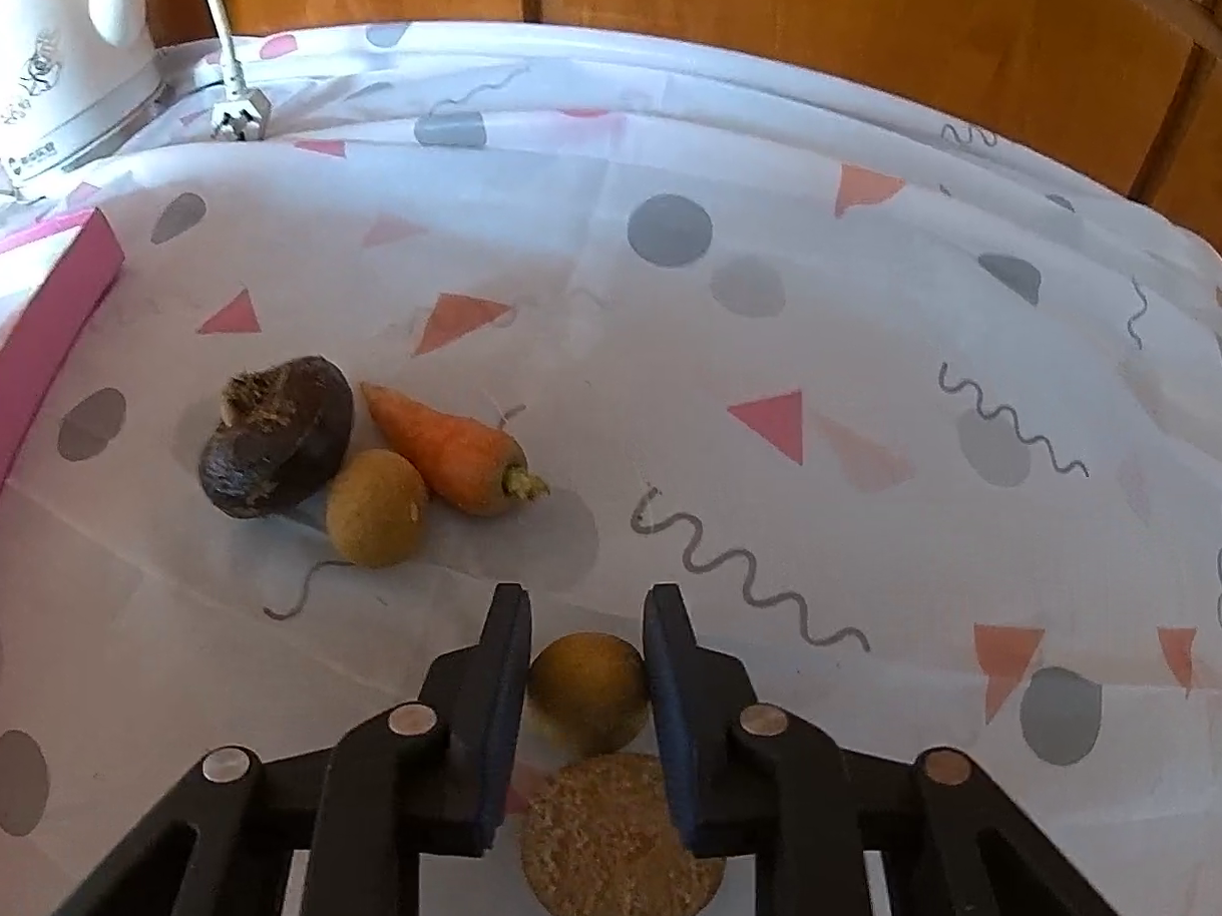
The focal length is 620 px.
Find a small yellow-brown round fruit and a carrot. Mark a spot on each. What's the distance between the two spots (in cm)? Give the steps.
Small yellow-brown round fruit: pixel (586, 692), depth ≈ 10.7 cm
Carrot: pixel (449, 446), depth ≈ 14.2 cm
Offset across the image ≈ 5.5 cm
Depth offset = 14.2 − 10.7 = 3.5 cm
Straight-line distance = √(offset across the image² + depth offset²) = √(5.5² + 3.5²) = 6.5 cm
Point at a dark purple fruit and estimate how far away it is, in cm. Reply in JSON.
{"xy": [279, 451], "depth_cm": 12.3}
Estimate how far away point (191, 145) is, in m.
0.23
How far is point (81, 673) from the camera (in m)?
0.11
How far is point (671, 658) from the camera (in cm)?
9.4
